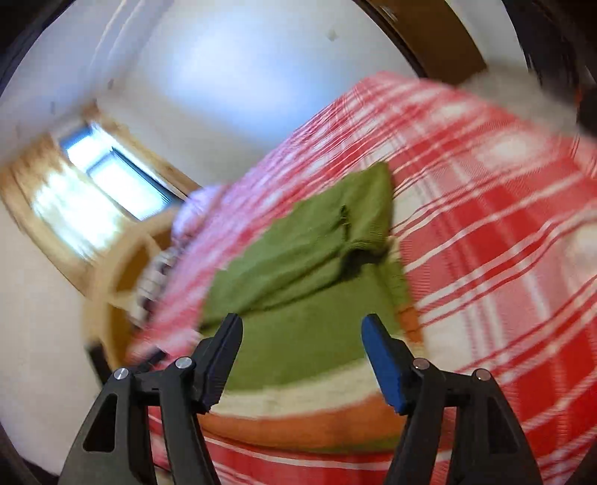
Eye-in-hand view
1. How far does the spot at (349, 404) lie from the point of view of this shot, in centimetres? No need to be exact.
15cm
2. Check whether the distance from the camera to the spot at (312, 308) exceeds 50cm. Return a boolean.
false
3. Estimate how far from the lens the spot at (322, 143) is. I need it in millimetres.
677mm
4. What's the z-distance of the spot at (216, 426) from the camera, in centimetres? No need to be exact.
24cm
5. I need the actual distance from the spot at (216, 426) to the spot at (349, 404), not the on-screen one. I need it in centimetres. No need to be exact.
21cm
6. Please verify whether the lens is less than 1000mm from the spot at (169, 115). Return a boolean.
false
